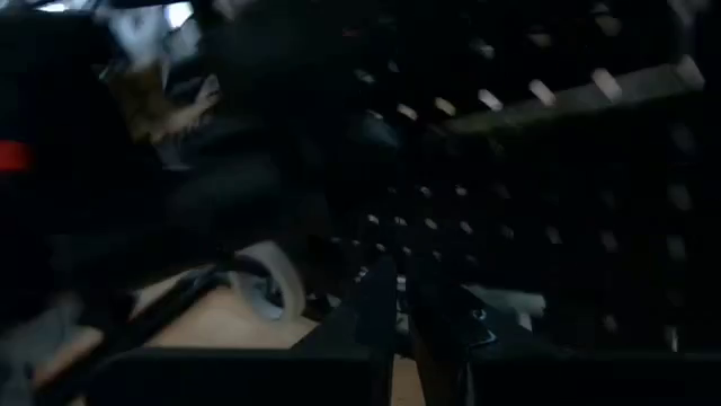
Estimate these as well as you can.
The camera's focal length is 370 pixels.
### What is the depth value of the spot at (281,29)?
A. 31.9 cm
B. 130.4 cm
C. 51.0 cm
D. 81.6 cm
A

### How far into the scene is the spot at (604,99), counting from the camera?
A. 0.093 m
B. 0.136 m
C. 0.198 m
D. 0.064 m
C

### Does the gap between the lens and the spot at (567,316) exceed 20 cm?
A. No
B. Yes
B

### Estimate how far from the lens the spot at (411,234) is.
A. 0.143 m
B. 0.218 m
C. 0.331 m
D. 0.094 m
C

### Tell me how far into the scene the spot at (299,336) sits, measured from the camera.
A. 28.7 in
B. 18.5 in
B

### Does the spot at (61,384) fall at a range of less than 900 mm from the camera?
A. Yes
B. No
A

